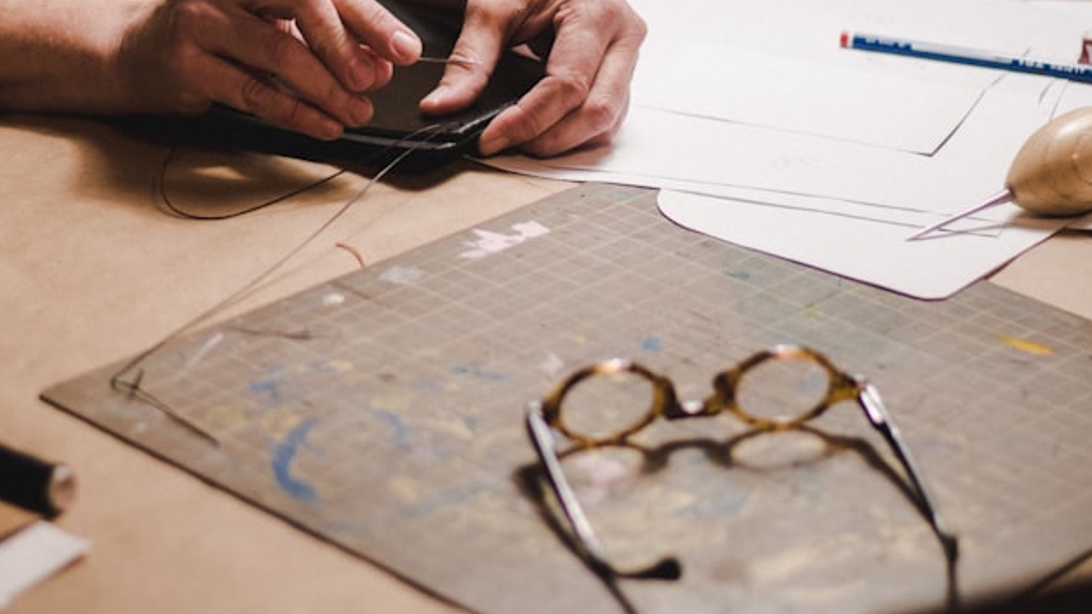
So how far away from us is the eyeglasses in this picture in cm? Leave out the unit. 97.9
How long is the eyeglasses in reality in cm? Leave out the unit. 13.6
